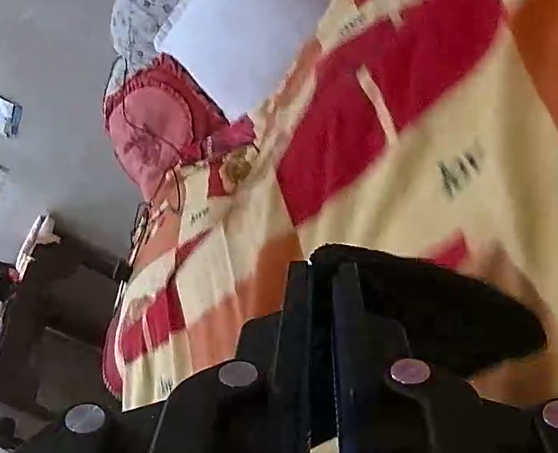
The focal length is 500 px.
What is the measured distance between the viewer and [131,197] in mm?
1981

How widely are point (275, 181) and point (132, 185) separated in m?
1.58

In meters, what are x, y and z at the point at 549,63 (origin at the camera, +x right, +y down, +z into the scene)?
(0.164, -0.094, 0.256)

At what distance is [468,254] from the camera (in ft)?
0.93

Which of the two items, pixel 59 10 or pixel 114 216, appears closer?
pixel 59 10

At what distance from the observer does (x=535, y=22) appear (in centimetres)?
26.3

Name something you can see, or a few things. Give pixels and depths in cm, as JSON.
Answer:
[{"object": "pants", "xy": [444, 318], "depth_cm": 13.1}]

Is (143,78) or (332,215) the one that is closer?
(332,215)

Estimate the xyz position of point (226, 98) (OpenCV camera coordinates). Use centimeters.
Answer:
(-11.1, -26.0, 99.4)

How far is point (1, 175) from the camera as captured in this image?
197.8 cm

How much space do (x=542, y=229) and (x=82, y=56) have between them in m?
1.60

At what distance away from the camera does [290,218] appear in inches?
17.93

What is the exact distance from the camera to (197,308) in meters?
0.58

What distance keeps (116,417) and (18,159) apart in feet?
7.01

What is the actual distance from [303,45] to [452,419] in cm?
85.4

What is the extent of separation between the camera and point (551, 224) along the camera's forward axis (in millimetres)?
234

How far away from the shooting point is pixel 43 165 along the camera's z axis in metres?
1.91

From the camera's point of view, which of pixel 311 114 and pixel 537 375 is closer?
pixel 537 375
